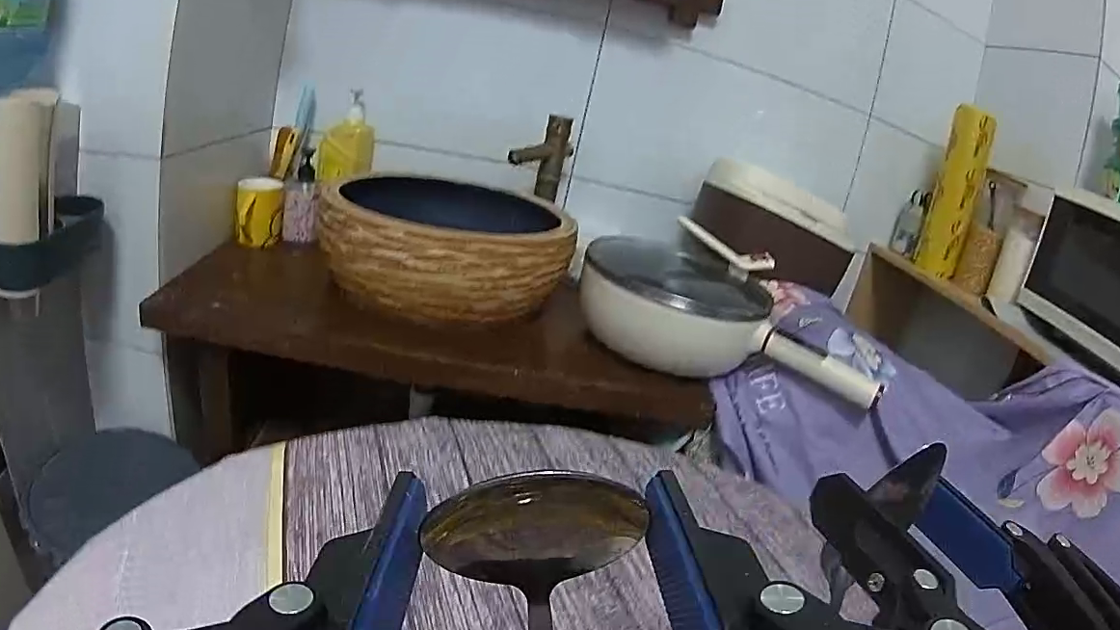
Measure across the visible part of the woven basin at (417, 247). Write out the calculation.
True span: about 33.2 cm
Opposite edges: (320, 232), (564, 272)
Apparent span = sqrt((564 - 320)^2 + (272 - 232)^2) = 247 px
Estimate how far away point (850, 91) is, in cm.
102.7
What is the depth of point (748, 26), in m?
0.977
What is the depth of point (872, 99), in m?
1.034
